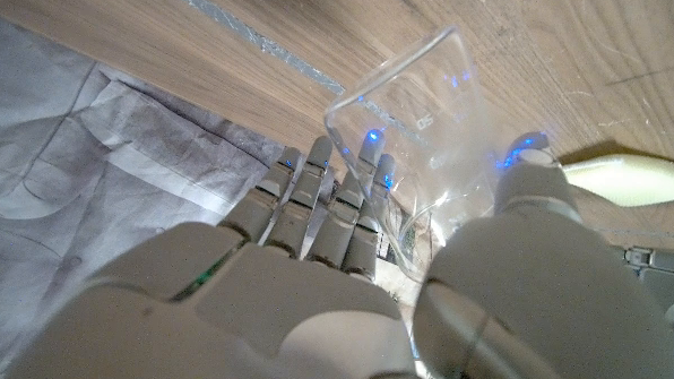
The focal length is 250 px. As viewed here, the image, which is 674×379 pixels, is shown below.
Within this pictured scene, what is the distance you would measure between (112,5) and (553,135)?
43.6cm

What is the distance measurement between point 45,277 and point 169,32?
32.2 cm

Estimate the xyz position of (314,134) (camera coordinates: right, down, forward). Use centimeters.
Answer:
(-3.5, -8.2, 40.7)

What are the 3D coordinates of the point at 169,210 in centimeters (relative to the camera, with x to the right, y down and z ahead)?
(-25.7, 3.1, 38.5)

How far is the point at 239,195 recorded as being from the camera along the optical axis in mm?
454

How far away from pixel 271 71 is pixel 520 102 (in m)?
0.239

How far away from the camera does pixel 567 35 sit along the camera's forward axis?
0.514 feet

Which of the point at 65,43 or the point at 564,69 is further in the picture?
the point at 65,43

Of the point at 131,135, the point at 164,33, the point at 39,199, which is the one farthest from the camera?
the point at 131,135

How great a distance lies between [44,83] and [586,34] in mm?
545

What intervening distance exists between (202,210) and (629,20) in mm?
486

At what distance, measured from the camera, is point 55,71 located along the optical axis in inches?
12.94

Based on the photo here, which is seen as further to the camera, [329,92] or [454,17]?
[329,92]

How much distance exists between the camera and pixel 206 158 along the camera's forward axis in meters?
0.423

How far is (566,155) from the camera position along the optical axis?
0.281 m

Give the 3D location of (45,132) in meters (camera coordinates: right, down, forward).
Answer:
(-0.365, -0.065, 0.320)

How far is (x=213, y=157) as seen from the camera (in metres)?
0.428

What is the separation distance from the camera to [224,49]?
0.256 metres

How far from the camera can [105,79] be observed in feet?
1.176

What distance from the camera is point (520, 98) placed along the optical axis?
0.216 metres

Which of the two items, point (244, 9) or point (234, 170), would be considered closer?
point (244, 9)

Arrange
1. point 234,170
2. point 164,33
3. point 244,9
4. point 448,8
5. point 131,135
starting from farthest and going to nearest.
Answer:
point 234,170 > point 131,135 > point 164,33 > point 244,9 > point 448,8

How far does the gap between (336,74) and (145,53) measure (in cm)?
23.6
